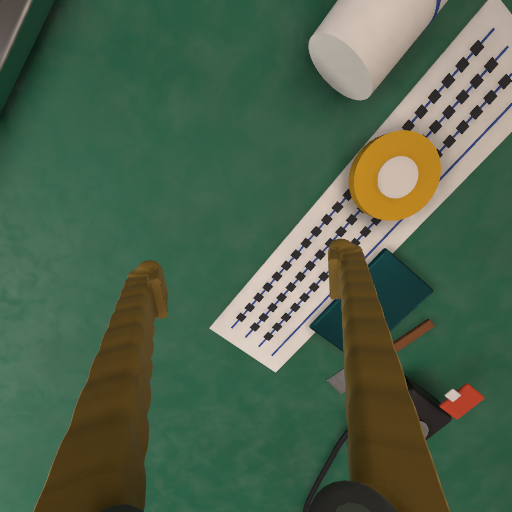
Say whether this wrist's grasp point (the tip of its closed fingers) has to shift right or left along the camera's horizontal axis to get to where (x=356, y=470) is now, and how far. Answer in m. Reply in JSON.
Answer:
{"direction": "right", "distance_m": 0.031}

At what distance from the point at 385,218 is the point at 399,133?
113mm

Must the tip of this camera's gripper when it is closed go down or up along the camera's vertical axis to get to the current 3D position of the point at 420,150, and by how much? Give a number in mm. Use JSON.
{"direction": "up", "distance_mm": 155}

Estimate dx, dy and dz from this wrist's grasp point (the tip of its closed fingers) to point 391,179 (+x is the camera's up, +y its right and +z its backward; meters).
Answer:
(0.119, 0.195, -0.129)

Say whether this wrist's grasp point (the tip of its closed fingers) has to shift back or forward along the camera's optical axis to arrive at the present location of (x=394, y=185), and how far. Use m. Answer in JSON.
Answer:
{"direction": "forward", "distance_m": 0.132}

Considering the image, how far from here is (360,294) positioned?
13.8cm

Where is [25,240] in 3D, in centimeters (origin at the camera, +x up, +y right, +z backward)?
(2.4, -35.7, -40.7)

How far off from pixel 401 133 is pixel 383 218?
11.3 cm

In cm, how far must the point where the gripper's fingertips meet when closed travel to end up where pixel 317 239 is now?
20.9

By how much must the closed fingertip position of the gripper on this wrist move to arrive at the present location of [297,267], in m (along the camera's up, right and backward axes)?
(-0.005, 0.075, -0.190)

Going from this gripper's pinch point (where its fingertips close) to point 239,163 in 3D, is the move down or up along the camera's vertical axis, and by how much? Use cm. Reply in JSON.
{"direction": "up", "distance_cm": 14.7}

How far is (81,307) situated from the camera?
441 millimetres

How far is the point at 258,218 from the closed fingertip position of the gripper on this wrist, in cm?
18.4

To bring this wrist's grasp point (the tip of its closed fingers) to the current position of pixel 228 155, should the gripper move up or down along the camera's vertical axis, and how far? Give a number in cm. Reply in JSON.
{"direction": "up", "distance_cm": 15.7}

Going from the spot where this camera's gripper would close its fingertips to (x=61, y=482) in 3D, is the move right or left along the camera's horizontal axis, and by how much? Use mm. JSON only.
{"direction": "left", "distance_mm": 38}

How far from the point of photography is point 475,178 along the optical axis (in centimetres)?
39.0

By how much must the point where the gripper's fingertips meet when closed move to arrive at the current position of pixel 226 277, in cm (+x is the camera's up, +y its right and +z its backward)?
(-2.2, -4.0, -19.6)

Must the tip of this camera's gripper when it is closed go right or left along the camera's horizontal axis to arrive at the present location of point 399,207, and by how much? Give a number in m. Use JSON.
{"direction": "right", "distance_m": 0.213}

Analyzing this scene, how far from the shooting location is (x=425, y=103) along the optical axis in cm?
35.8

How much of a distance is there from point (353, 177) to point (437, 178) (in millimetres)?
117
